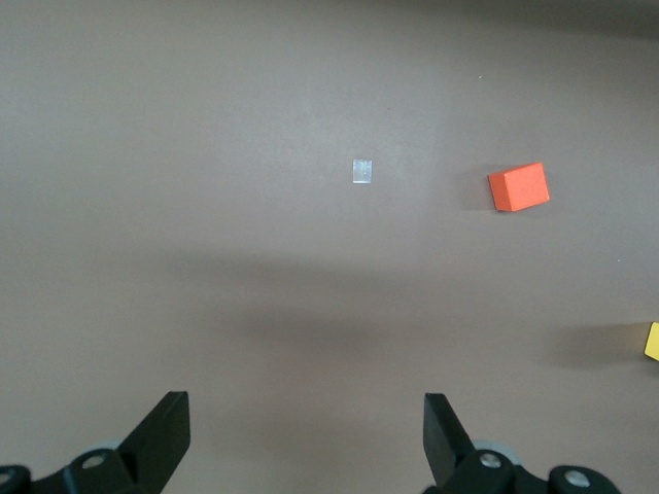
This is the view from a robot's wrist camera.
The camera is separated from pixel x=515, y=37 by 51 centimeters.
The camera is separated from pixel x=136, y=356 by 55 centimeters.
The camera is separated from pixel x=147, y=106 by 51 centimeters.
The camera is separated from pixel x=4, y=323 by 54 centimeters.
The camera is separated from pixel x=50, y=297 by 54 centimeters.
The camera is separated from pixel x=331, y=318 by 55 centimeters.
